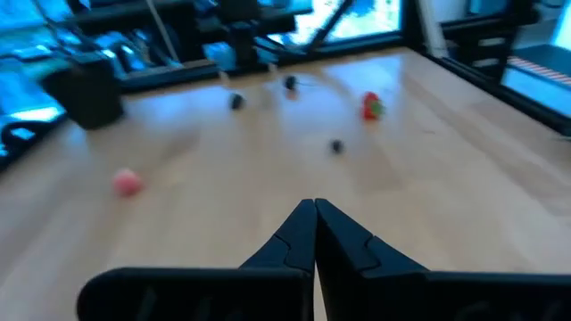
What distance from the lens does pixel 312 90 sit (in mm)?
510

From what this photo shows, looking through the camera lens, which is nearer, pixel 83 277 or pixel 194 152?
pixel 83 277

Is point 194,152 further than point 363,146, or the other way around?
point 194,152

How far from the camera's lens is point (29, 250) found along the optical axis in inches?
11.23

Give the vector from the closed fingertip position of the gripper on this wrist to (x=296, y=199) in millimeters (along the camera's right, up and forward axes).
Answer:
(-1, -17, 179)

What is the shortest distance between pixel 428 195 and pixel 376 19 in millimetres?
549

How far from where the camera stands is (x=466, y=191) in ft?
0.863

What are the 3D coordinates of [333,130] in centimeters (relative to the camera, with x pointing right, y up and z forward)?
(6.0, 4.4, 38.6)

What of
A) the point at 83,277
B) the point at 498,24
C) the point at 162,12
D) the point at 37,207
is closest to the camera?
the point at 83,277

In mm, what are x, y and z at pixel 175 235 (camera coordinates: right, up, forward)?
(-106, -69, 272)

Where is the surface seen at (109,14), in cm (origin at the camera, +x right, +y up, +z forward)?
(-53.5, 44.6, 85.6)

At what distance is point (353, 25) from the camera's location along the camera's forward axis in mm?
675

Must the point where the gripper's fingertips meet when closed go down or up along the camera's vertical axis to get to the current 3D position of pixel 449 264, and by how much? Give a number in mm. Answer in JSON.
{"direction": "down", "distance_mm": 55}

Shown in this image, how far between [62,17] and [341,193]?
1.076 metres

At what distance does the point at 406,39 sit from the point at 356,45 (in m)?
0.107

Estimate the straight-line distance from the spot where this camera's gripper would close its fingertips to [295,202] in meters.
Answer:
0.176

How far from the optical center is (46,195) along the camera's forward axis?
1.185 feet

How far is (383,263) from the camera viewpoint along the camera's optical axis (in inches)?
2.40

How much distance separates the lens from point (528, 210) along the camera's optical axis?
0.774ft

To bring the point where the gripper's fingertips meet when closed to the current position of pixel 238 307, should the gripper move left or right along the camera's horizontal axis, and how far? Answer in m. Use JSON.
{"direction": "left", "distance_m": 0.016}

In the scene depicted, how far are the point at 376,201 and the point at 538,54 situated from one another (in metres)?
3.109

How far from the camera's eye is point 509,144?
12.15 inches

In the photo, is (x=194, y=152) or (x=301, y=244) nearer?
(x=301, y=244)

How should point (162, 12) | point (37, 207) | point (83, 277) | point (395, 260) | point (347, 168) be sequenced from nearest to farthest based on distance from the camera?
point (395, 260)
point (83, 277)
point (347, 168)
point (37, 207)
point (162, 12)

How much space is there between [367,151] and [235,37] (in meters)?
0.412

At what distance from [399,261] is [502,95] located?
440 millimetres

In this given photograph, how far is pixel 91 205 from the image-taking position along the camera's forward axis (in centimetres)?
33.0
